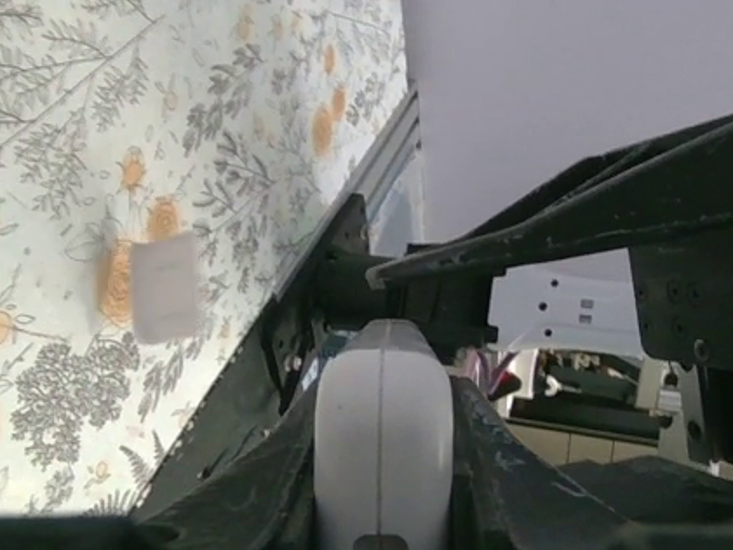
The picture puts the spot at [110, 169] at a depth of 35.2 cm.
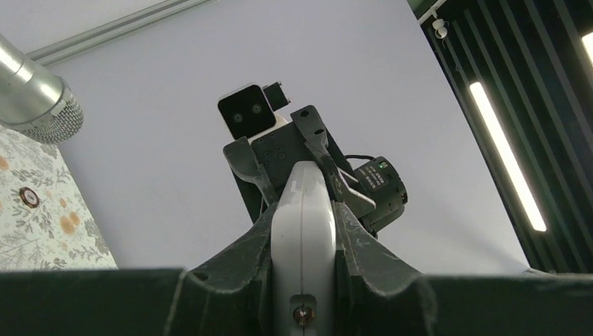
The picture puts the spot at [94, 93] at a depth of 85.5 cm.
